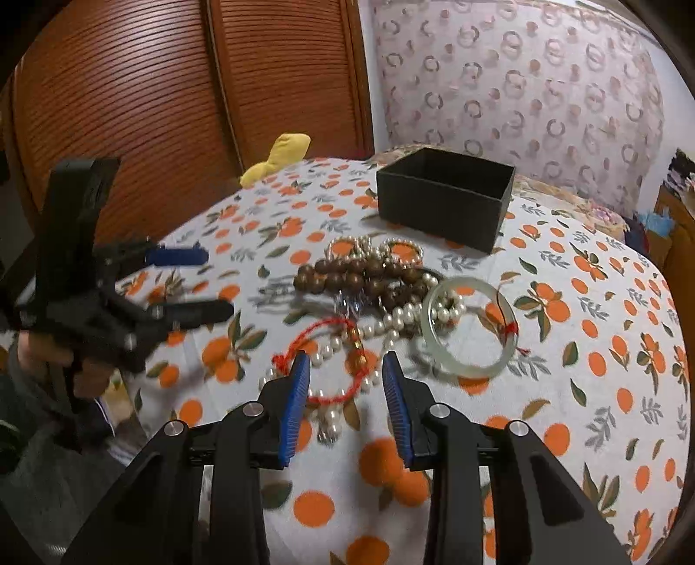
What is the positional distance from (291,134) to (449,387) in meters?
0.690

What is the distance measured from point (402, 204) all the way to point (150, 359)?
0.281m

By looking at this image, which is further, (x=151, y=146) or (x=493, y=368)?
(x=151, y=146)

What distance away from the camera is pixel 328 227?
29.1 cm

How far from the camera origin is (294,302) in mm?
213

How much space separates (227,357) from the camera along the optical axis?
0.586 feet

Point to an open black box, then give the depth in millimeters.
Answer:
(443,198), 223 millimeters

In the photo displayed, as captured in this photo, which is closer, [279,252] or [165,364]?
[165,364]

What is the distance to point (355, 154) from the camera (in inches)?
50.69

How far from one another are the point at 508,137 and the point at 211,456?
2.211m

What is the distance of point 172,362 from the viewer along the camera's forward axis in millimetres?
178

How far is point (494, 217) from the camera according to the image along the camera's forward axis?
20.0 centimetres

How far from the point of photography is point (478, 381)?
0.474 ft

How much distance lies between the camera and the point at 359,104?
3.724 ft

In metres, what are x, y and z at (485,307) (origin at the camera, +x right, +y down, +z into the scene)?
(0.107, 0.010, 0.185)

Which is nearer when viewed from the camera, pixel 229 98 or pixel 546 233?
pixel 546 233

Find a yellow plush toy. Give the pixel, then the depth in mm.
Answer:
[277,158], 612 mm

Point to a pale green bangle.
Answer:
[471,326]

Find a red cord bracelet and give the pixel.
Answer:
[330,360]

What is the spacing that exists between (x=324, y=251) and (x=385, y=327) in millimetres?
111

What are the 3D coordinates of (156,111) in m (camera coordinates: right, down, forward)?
(-0.573, -0.550, 0.511)

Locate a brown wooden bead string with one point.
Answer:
[361,274]
